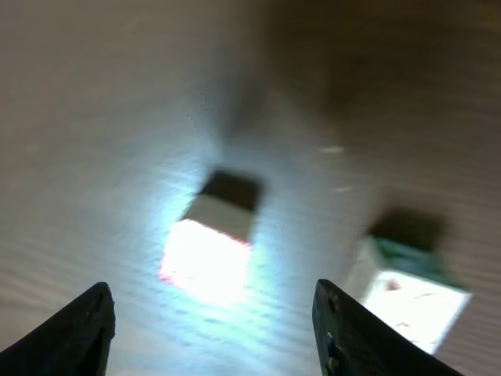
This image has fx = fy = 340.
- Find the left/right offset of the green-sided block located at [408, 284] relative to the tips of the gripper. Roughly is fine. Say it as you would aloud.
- seven centimetres right
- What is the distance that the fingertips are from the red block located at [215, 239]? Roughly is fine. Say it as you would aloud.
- four centimetres
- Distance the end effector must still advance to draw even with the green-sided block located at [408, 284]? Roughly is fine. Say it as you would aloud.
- two centimetres
